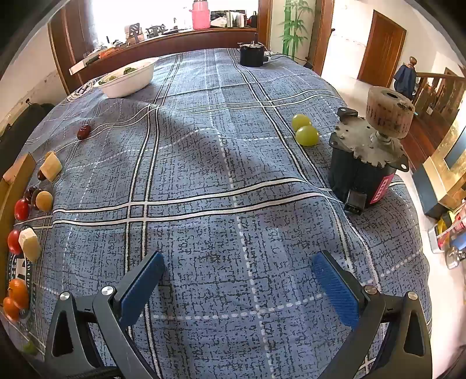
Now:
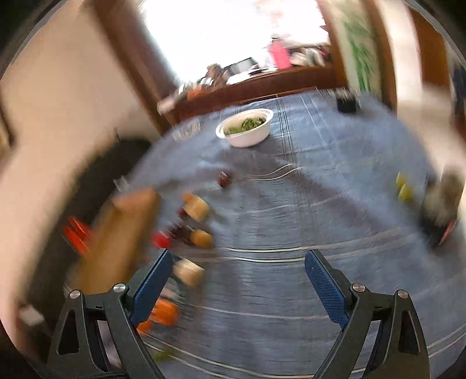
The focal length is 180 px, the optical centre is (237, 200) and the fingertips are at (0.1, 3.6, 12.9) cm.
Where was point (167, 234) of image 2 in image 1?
[25, 200]
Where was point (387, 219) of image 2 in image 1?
[267, 165]
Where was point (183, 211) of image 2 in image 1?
[40, 171]
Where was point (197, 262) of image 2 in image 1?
[40, 230]
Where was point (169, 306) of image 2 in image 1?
[21, 286]
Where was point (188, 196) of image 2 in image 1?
[48, 155]
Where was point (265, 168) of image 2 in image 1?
[126, 114]
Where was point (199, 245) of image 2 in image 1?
[41, 209]
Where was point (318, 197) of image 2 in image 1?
[170, 139]
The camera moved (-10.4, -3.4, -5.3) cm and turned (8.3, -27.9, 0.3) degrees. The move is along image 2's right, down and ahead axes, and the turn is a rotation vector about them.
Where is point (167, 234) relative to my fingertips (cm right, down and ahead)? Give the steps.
Same point in image 1: (25, 200)
Lens distortion: too large to triangulate
Depth ≈ 30.1 cm
Right of the camera ≈ -12.5 cm
Down from the camera ≈ 6.1 cm
From the fingertips = (right, down, depth) − fingertips = (-12.5, 6.1, 30.1) − (0.1, 3.6, 12.9) = (-12.6, 2.5, 17.2) cm
Between the fingers? no
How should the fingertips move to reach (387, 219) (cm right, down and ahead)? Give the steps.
Same point in image 1: (267, 165)
Lens distortion: too large to triangulate
Depth ≈ 17.9 cm
Right of the camera ≈ 20.4 cm
Down from the camera ≈ 2.6 cm
From the fingertips = (right, down, depth) − fingertips = (20.4, 2.6, 17.9) − (0.1, 3.6, 12.9) = (20.3, -1.0, 5.0) cm
Between the fingers? no
